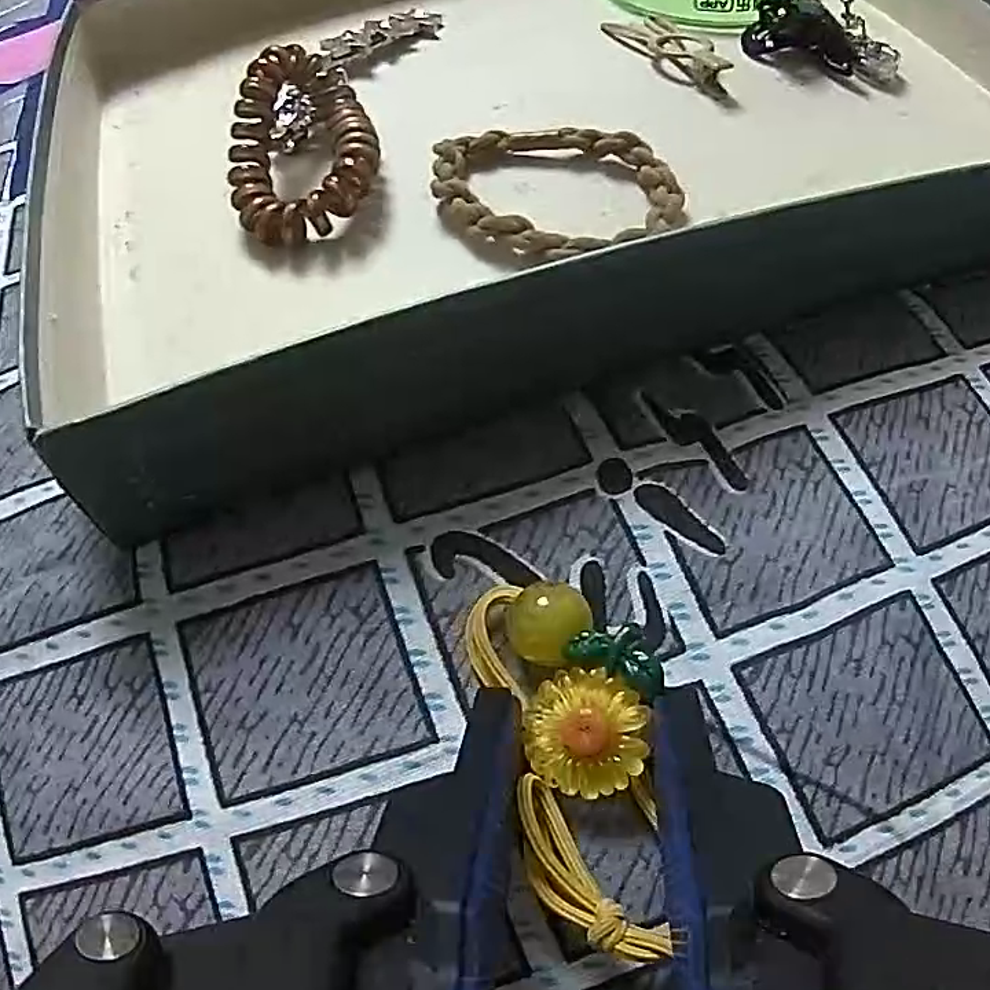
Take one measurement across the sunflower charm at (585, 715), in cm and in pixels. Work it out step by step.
Real size ≈ 1.9 cm
Opposite edges: (585, 670), (585, 798)
Size in pixels = 798 - 670 = 128 px
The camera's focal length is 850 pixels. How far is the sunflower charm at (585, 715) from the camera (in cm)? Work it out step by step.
Distance from the camera = focal length * real size / size in pixels = 850 * 1.9 / 128 = 12.6 cm
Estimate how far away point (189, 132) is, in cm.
21.7
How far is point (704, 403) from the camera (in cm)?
16.8
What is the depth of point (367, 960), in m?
0.072
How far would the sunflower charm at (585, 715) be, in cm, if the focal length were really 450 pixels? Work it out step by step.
Distance from the camera = focal length * real size / size in pixels = 450 * 1.9 / 128 = 6.7 cm
